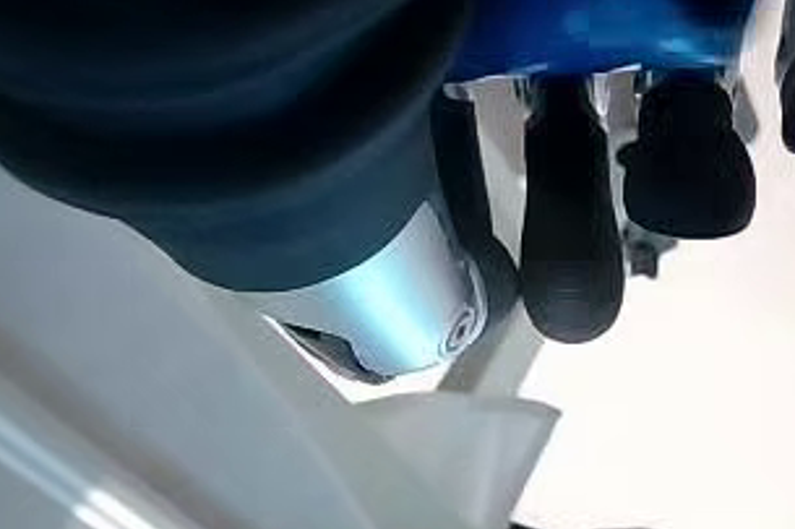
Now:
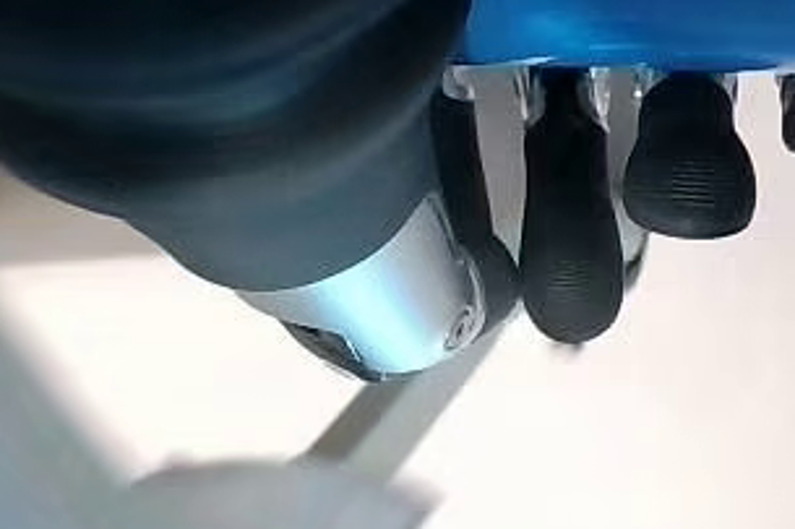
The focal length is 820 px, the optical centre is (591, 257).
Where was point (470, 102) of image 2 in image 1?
on the gripper
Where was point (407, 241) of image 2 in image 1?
on the gripper
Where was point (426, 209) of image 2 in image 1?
on the gripper
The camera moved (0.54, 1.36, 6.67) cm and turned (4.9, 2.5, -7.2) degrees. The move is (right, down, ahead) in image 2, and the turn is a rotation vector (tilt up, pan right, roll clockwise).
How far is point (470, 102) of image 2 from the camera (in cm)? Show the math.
In image 1: it moves with the camera, so can't triangulate
Depth ≈ 12.2 cm
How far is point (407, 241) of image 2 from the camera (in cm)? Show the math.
In image 1: it moves with the camera, so can't triangulate
Depth ≈ 9.2 cm
